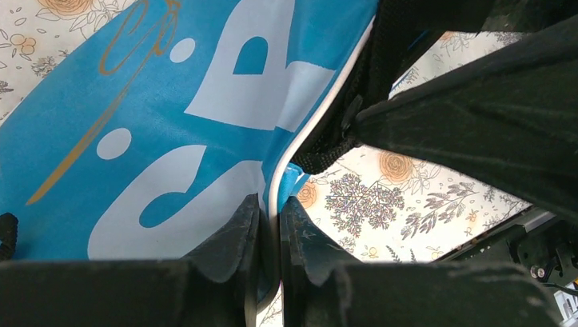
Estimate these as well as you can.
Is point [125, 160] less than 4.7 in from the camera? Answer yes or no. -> no
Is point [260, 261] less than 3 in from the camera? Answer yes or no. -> no
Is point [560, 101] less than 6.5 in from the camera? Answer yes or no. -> yes
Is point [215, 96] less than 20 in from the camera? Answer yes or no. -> yes
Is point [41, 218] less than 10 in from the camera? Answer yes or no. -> yes
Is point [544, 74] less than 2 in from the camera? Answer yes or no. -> no
